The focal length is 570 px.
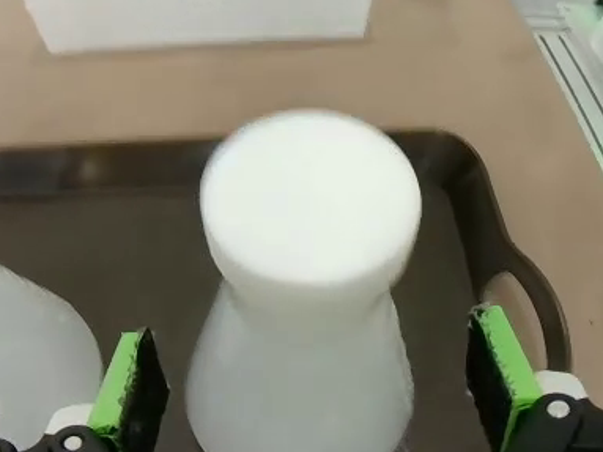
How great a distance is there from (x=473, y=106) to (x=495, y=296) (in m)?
0.164

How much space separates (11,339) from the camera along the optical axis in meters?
0.199

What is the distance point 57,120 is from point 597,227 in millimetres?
384

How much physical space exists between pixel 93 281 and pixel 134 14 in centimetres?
21.7

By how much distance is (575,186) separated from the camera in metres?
0.366

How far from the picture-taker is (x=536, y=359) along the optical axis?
0.279 m

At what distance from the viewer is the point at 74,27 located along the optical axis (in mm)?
405

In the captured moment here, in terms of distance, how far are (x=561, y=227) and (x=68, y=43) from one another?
39.7 centimetres

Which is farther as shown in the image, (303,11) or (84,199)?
(303,11)

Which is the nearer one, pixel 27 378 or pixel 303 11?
pixel 27 378

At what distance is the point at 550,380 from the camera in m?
0.113

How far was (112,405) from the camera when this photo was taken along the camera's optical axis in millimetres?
113

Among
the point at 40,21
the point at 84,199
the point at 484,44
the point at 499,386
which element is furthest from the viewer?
the point at 484,44

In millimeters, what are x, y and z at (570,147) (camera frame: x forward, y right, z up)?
(389, 200, 55)

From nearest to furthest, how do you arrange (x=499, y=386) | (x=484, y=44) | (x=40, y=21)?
(x=499, y=386) → (x=40, y=21) → (x=484, y=44)

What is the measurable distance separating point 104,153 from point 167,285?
9.3 cm

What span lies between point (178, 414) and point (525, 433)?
8.15 inches

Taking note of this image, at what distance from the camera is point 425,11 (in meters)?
0.477

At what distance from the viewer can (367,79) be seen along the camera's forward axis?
0.418 meters

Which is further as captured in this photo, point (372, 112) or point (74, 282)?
point (372, 112)

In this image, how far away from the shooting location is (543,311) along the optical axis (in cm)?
27.6

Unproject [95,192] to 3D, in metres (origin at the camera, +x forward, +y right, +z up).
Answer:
(0.343, -0.130, 0.019)

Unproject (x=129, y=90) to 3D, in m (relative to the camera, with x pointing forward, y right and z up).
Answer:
(0.402, -0.128, 0.099)
